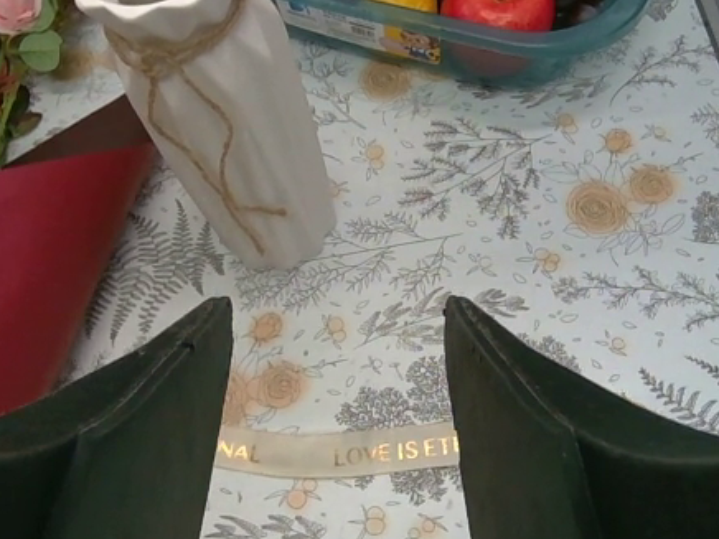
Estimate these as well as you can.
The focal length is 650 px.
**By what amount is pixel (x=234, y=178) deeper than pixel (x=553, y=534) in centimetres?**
23.6 centimeters.

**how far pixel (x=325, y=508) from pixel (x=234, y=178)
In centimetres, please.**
19.9 centimeters.

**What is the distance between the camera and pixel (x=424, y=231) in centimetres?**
43.9 centimeters.

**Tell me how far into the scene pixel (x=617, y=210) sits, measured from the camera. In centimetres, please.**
43.2 centimeters.

